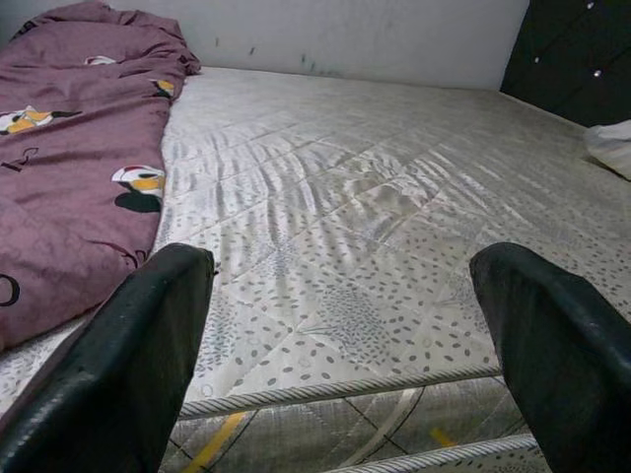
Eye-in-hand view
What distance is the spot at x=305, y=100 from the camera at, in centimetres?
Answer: 113.9
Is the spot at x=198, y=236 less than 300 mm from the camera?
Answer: no
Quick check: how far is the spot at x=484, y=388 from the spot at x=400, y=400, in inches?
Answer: 3.2
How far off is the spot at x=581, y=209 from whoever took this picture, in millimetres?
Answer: 713
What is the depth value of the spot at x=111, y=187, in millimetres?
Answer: 529
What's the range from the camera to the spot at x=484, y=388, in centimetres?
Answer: 35.6
